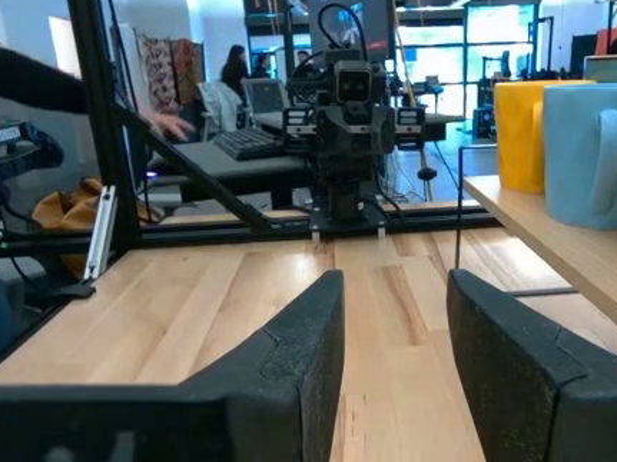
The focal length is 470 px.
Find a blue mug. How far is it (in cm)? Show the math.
Position in the image: (591, 110)
Edges: (588, 226), (593, 84)
Apparent size = sqrt((593 - 588)^2 + (226 - 84)^2) = 142 px
True size ≈ 9.7 cm
Distance = focal length * true size / apparent size = 470 * 9.7 / 142 = 32.1 cm
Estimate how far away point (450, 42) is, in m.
5.214
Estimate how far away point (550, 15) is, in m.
5.162
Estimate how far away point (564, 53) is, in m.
5.236
